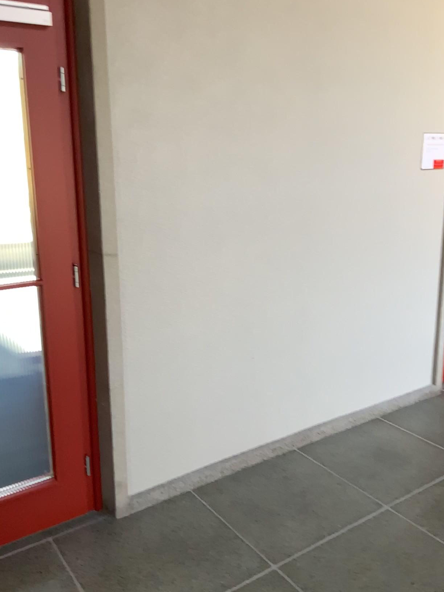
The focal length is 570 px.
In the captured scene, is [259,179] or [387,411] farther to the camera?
[387,411]

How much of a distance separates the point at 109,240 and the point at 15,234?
14.5 inches

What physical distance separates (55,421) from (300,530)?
1.16 metres

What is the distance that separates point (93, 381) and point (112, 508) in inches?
23.8

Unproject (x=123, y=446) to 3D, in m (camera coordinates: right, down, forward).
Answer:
(-0.44, 0.67, 2.58)

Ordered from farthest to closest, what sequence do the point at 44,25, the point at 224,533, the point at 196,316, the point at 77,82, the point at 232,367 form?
the point at 232,367 > the point at 196,316 > the point at 224,533 > the point at 77,82 > the point at 44,25

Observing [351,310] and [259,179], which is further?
[351,310]

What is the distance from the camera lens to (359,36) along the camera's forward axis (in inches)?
116

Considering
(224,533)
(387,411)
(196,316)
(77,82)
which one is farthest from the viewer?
(387,411)

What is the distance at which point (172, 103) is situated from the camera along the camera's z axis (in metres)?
2.43

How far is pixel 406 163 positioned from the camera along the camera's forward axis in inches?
132

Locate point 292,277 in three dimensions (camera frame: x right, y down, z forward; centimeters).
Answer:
(37, -10, 302)

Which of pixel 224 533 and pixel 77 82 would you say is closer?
pixel 77 82

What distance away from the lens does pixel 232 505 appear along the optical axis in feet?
8.82

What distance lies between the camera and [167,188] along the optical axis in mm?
2499

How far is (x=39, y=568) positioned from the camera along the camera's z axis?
2.32m

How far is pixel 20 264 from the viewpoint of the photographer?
2.29 metres

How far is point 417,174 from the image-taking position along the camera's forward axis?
11.3 ft

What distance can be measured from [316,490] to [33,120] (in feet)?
6.85

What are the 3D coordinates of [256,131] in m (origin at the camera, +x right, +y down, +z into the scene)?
(0.17, -0.79, 2.70)

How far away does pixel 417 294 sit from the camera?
3661 millimetres

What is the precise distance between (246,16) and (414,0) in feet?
3.90

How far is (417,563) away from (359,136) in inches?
82.2
